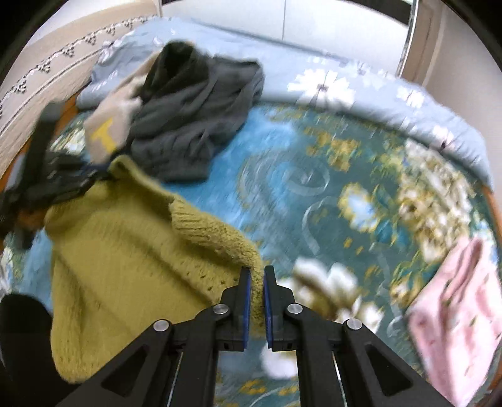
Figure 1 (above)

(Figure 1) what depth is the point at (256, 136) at about 367 mm
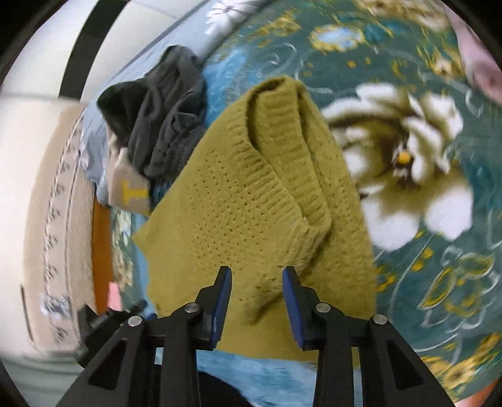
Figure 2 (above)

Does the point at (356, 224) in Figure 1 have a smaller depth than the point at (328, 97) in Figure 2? nope
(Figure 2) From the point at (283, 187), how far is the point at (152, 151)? about 289 mm
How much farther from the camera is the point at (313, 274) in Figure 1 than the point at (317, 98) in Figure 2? 55 mm
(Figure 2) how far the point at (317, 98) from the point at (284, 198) about 123 mm
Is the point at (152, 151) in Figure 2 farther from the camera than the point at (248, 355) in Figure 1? yep
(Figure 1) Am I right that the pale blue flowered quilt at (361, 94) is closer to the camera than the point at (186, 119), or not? nope
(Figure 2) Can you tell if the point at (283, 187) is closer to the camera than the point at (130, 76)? yep
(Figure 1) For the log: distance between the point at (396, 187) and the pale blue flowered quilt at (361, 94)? about 314 mm
